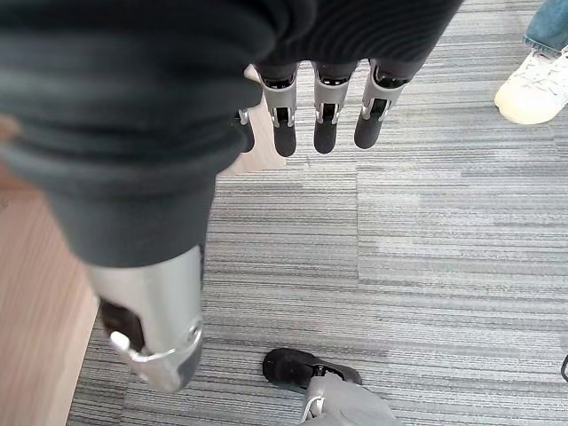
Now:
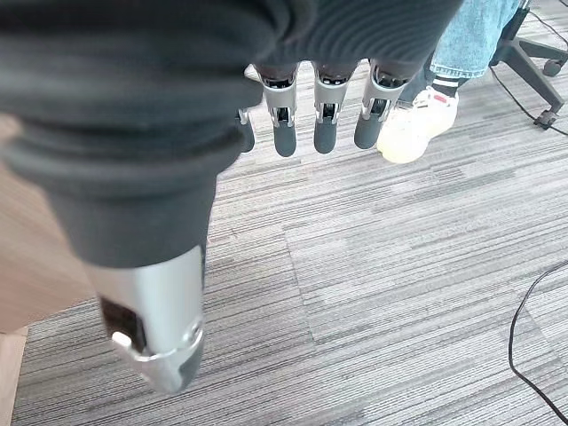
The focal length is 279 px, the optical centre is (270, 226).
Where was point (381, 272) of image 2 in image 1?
[449, 239]
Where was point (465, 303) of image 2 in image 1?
[535, 297]
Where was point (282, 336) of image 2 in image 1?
[330, 266]
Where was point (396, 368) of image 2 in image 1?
[432, 330]
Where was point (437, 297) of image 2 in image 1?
[505, 282]
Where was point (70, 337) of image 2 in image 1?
hidden
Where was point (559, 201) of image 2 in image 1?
out of view
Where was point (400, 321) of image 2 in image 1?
[453, 291]
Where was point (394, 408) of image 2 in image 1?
[418, 361]
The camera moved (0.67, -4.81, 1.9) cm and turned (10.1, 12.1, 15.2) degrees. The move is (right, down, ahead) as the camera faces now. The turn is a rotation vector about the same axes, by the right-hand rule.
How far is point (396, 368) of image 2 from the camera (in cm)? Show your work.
Same point in image 1: (432, 330)
Lens distortion: small
Without the rotation = (432, 330) rotated by (-10.1, -12.1, -15.2) degrees = (395, 337)
Parallax in y = 337 - 368 = -31 px
Pixels from centre = 337 - 226 = 111 px
Depth = (focal length * move down - pixels from centre * move ahead) / parallax = (279 * (-4.81) - 111 * 1.9) / (-31) = (-1341.99 - 210.9) / (-31) = -1552.89 / (-31) = 50.1 cm
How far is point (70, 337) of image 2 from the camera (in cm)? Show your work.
Same point in image 1: hidden, so can't triangulate
Depth ~ 55.2 cm
